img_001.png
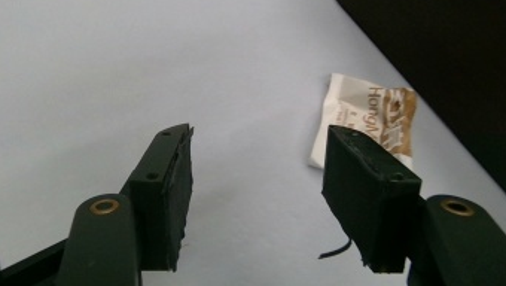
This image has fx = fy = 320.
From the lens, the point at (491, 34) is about 13.7cm away.
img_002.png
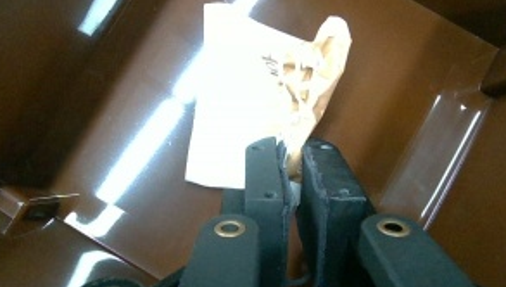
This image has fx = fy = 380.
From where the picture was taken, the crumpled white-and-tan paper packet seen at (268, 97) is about 10.2cm away.
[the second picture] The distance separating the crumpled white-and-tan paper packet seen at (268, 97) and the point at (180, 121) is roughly 3.5cm.
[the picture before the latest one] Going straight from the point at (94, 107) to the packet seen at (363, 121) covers 12.7cm.
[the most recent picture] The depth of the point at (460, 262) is 9.8cm.
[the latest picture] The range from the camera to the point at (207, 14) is 12.1cm.
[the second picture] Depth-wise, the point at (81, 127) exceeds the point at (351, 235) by 4.7cm.
